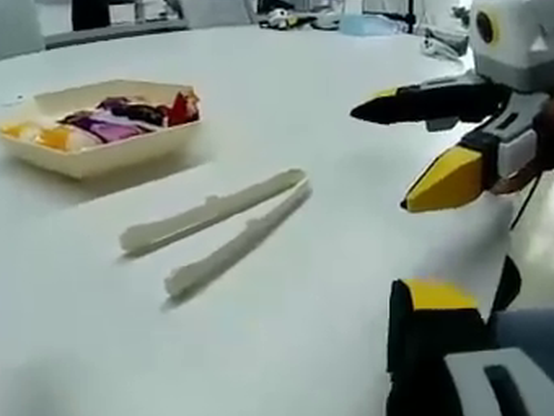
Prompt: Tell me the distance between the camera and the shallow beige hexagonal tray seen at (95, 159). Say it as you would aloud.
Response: two hundred twenty millimetres

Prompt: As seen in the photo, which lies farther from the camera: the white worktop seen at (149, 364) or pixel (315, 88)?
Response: pixel (315, 88)

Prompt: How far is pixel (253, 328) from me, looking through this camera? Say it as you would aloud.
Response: one hundred fifty-five millimetres

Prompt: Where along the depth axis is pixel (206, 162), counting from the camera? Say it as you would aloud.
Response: two hundred eighty-four millimetres

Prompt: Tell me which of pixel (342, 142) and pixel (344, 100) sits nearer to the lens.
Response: pixel (342, 142)

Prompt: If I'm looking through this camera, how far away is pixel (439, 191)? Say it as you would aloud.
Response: one hundred sixty-nine millimetres

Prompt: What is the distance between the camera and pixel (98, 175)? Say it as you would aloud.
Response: two hundred forty-eight millimetres

